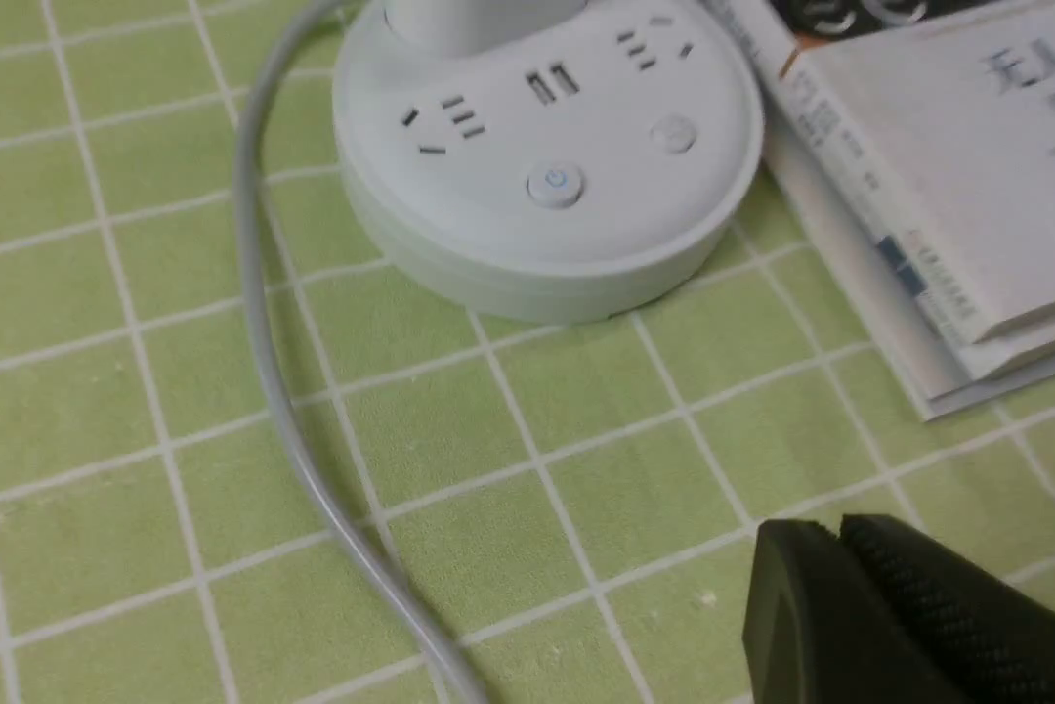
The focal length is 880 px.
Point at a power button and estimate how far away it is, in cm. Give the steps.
Pixel: (555, 184)
Endpoints: (526, 186), (583, 186)
Size in pixels = 583 − 526 = 57 px
Physical size ≈ 1.7 cm
Depth = focal length × physical size / size in pixels = 880 × 1.7 / 57 = 26.2 cm
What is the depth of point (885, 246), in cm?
27.0
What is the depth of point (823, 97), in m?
0.282
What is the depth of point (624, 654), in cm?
23.6
